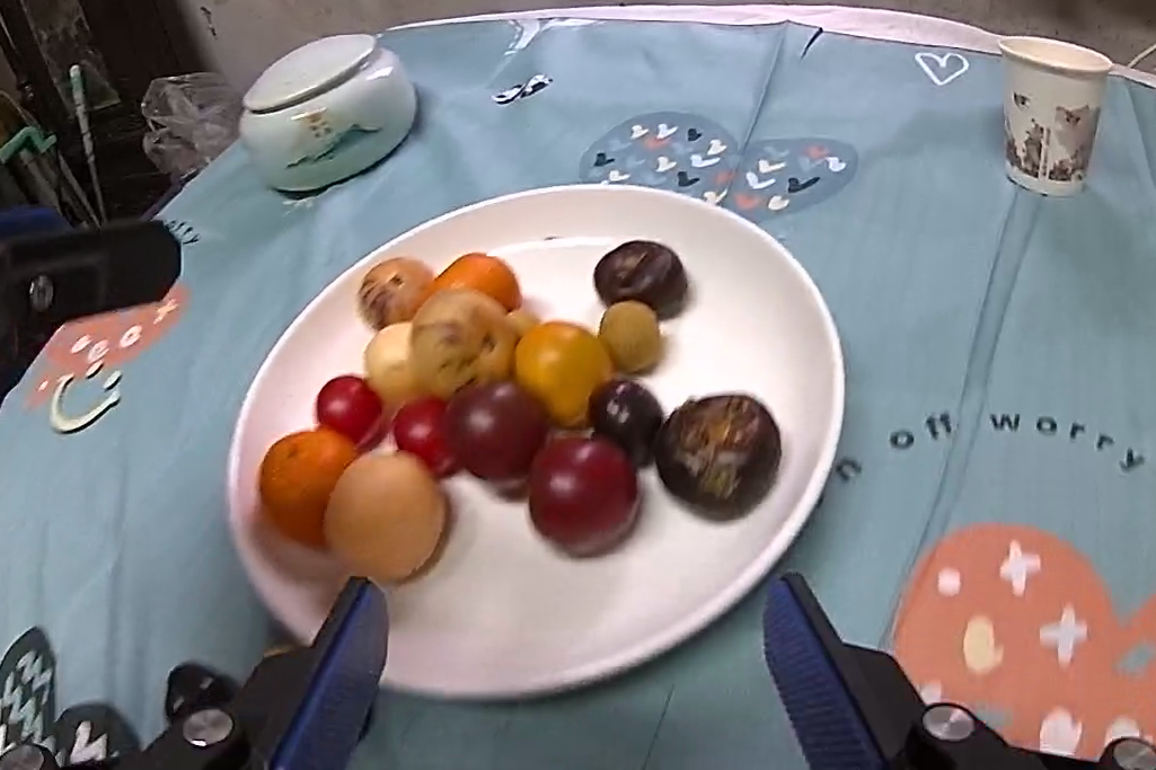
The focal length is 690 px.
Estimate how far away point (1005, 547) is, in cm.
21.2
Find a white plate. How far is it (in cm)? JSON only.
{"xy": [737, 566], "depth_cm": 21.1}
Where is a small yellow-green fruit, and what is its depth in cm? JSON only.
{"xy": [629, 335], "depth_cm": 27.5}
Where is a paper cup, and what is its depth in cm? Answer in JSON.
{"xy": [1055, 115], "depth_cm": 28.7}
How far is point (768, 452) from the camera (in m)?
0.227
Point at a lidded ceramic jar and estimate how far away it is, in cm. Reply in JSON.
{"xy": [325, 129], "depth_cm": 42.5}
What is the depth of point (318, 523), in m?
0.247
